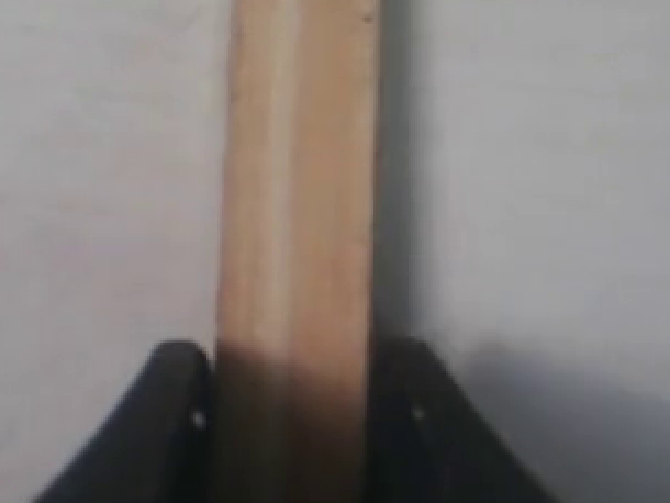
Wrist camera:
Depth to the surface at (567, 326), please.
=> 134 mm
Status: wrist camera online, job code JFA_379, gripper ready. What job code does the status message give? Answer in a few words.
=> JFA_379
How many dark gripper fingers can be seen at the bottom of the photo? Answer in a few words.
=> Two fingers
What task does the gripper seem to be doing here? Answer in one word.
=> Grasping
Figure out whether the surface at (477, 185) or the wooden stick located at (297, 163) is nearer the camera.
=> the wooden stick located at (297, 163)
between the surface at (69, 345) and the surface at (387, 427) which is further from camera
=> the surface at (69, 345)
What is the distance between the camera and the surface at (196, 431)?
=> 100 mm
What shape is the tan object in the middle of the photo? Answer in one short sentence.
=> It is a long, straight, narrow strip.
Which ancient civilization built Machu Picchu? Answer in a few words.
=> The Inca
